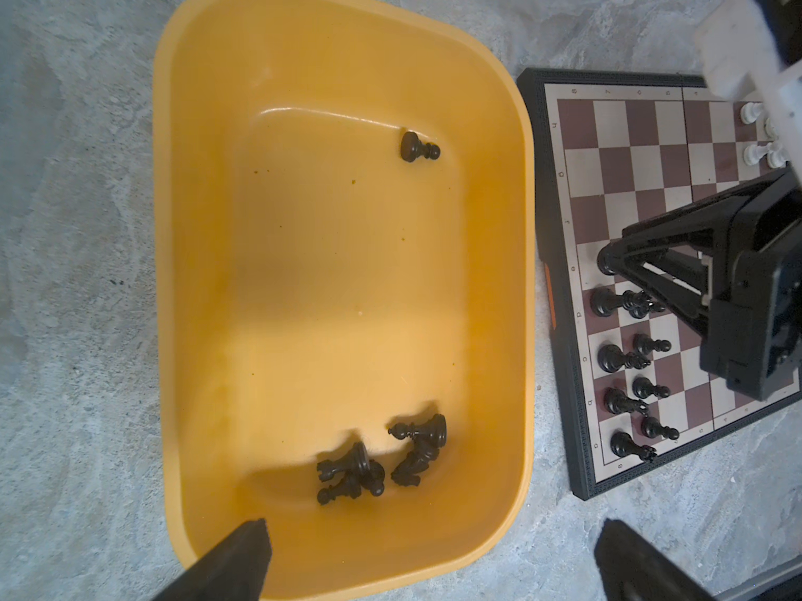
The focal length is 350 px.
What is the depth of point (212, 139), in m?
0.171
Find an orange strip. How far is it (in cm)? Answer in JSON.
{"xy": [551, 305], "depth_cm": 26.3}
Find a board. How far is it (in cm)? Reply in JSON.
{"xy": [642, 143], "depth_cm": 27.3}
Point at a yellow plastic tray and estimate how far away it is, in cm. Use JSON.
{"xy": [343, 264], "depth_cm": 21.2}
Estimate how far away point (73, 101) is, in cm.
17.0
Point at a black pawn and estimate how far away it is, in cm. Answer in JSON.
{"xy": [645, 388], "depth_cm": 27.0}
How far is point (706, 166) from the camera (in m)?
0.297
